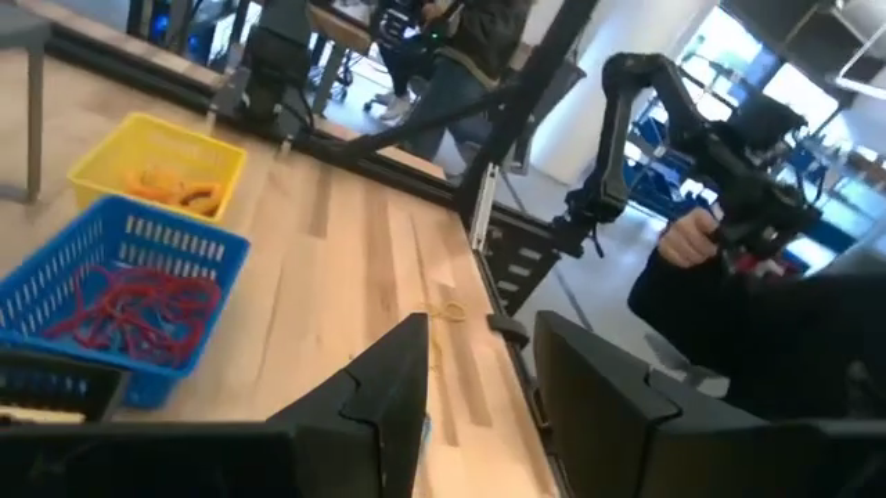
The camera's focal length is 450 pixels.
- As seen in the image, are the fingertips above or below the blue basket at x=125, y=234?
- Below
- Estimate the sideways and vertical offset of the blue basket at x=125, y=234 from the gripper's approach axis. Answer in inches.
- 10.6 inches to the left, 2.1 inches down
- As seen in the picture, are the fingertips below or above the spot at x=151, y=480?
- Above
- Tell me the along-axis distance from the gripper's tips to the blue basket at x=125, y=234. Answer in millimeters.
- Around 244 millimeters
